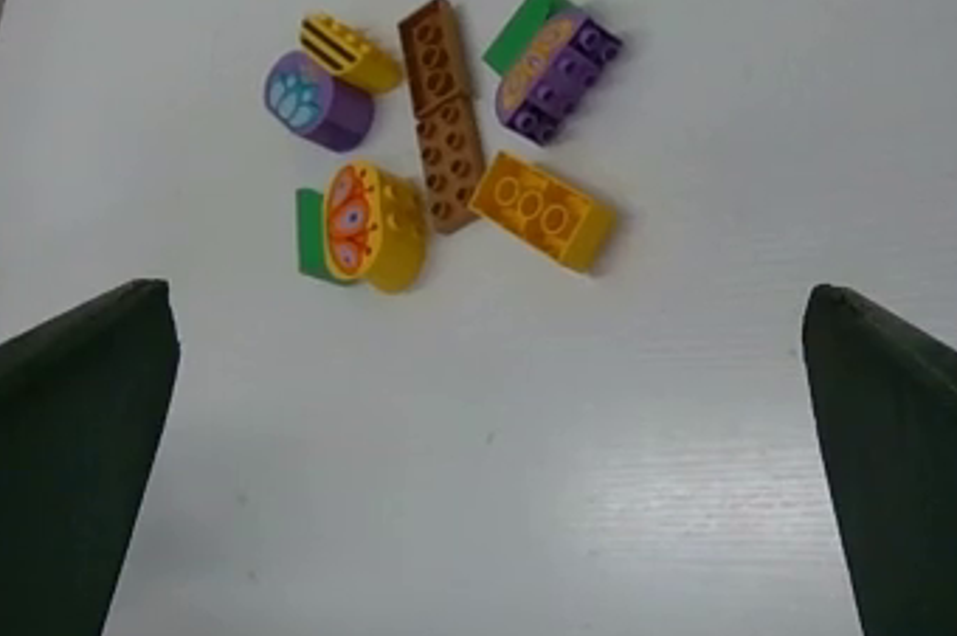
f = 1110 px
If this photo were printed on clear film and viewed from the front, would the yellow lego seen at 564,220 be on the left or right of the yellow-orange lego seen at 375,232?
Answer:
right
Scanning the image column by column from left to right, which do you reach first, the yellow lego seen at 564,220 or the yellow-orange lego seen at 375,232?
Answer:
the yellow-orange lego
